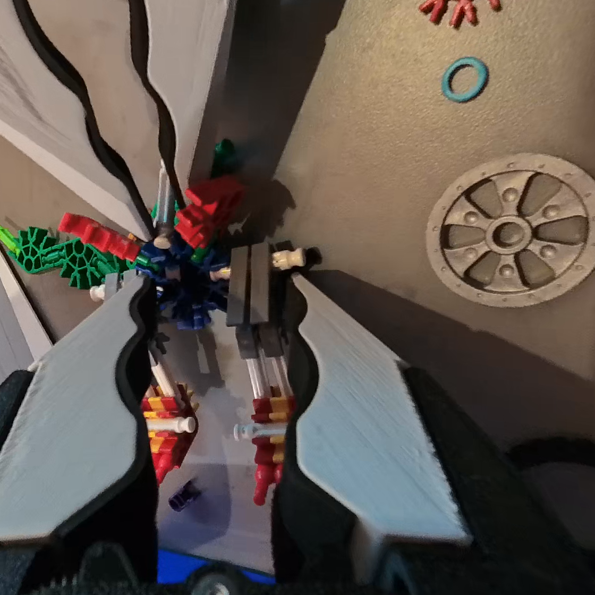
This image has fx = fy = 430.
In this image, the depth of pixel x=206, y=370 is roughly 18.9 cm.
In this image, the depth of pixel x=334, y=347 is roughly 10.1 cm.
Pixel x=551, y=360 is at a depth of 13.0 cm.
